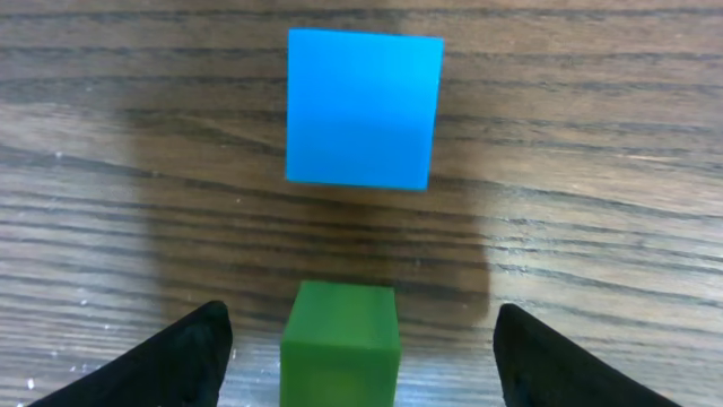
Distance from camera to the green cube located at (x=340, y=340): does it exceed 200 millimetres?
nope
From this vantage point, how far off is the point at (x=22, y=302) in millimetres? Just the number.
109
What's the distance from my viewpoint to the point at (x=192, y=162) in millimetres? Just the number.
96
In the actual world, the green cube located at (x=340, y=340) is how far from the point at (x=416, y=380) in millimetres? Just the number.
47
